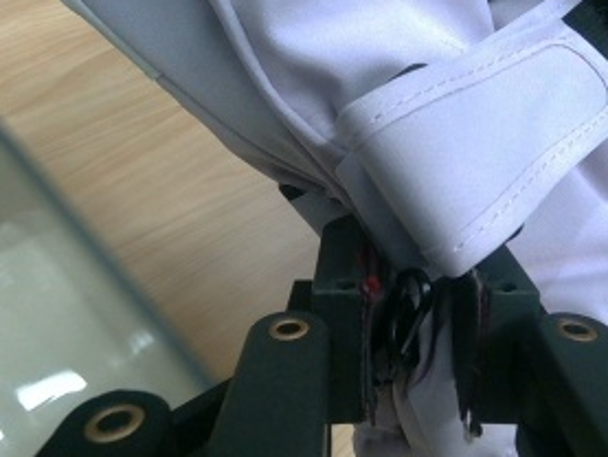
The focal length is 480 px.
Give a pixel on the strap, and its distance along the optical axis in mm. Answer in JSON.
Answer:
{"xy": [488, 141], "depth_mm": 85}

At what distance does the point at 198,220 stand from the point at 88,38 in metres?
0.166

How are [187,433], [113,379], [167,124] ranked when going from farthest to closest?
[167,124], [113,379], [187,433]

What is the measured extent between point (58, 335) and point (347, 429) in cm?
14.5

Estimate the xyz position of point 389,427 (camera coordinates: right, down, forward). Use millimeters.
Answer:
(19, 45, 105)

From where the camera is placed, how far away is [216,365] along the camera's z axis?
23.9 cm

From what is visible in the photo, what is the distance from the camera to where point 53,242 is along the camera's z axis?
26.4 cm

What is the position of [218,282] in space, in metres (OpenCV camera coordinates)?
(-0.045, 0.029, 0.263)

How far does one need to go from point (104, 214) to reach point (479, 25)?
0.234 metres

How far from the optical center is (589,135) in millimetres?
90

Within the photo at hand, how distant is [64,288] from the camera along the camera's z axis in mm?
250

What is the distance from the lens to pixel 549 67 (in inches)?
3.71

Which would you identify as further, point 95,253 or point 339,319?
point 95,253

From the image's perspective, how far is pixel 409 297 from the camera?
0.294 ft

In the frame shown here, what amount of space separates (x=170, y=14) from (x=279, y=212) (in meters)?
0.198

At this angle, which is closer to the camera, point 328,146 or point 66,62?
point 328,146

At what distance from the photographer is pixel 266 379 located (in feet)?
0.206

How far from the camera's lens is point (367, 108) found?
82mm
